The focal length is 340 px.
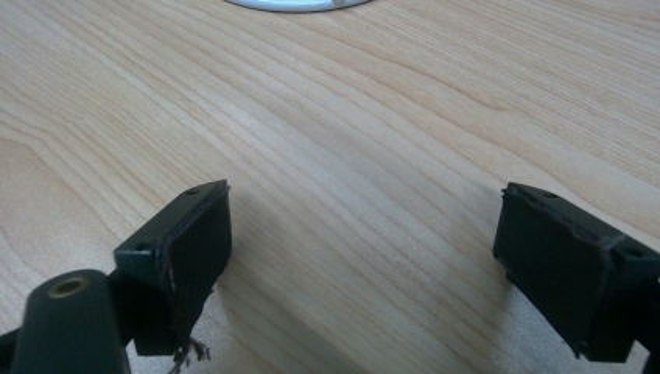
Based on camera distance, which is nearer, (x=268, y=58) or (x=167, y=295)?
(x=167, y=295)

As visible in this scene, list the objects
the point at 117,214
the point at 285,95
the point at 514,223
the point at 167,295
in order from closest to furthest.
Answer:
the point at 167,295
the point at 514,223
the point at 117,214
the point at 285,95

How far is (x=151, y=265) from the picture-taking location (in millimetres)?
59

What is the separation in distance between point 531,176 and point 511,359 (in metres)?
0.059

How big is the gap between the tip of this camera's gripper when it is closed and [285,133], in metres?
0.037

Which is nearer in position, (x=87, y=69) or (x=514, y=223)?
(x=514, y=223)

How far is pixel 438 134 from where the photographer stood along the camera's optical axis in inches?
4.82

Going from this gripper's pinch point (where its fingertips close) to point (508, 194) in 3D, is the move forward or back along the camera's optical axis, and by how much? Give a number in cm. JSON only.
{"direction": "back", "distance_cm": 2.8}

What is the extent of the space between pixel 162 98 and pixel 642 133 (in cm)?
17.9

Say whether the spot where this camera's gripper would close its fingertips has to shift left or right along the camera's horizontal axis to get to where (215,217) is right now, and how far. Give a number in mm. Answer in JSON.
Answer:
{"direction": "left", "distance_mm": 36}

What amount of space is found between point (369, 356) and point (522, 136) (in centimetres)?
9.2

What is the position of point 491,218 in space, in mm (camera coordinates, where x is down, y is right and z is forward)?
(10, 52, 108)

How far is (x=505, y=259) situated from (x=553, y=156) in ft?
0.170

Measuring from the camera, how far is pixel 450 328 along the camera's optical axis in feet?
0.305

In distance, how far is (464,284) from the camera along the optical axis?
0.098 meters

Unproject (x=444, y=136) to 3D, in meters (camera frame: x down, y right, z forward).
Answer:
(-0.018, 0.042, 0.122)

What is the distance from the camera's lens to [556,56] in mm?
140

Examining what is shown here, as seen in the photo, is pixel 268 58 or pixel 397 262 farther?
pixel 268 58

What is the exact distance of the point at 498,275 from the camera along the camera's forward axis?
0.100 metres

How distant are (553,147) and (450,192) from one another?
44 mm

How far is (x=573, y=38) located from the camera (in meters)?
0.146

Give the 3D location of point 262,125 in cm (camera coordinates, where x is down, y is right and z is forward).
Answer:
(-2.2, -2.5, 12.4)

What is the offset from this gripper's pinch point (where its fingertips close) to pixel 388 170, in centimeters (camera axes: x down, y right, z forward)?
(-1.2, 1.1, 0.3)

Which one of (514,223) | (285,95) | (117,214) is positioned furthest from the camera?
(285,95)

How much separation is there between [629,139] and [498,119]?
46 millimetres

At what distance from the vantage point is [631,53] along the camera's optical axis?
141 mm

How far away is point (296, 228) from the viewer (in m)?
0.106
